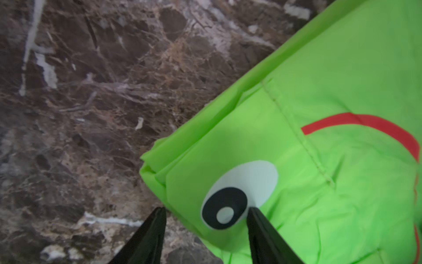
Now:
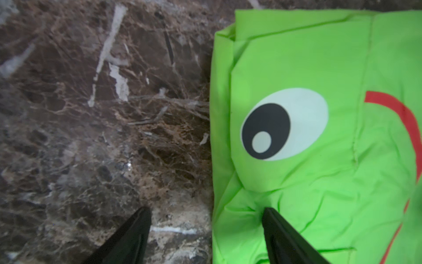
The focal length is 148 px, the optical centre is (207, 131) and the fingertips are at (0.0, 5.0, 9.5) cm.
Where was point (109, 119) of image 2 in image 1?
[41, 107]
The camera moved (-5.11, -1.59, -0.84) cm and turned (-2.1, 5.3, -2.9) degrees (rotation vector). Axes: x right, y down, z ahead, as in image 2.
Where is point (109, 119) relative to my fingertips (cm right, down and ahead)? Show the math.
In image 1: (41, 107)
Lens distortion: small
Corrected for the turn = (41, 107) rotated by (2.1, -5.3, 2.9) degrees = (7, 88)
Parallax in x = 7 − 109 = -102 px
Pixels from centre = 7 − 207 = -200 px
Depth = (focal length × move right − pixels from centre × move ahead) / parallax = (148 × (-5.11) − (-200) × (-0.84)) / (-102) = (-756.28 − 168) / (-102) = -924.28 / (-102) = 9.1 cm
Right of the camera = (x − centre x) × depth / focal length = (109 − 207) × 9.1 / 148 = -6.0 cm
Down from the camera = (y − centre y) × depth / focal length = (119 − 131) × 9.1 / 148 = -0.7 cm
Offset = (right, down, depth) − fingertips = (-6.0, -0.7, 9.1) − (0.0, 5.0, 9.5) = (-6.0, -5.7, -0.4) cm
If I closed now, would that point be between the fingertips? no
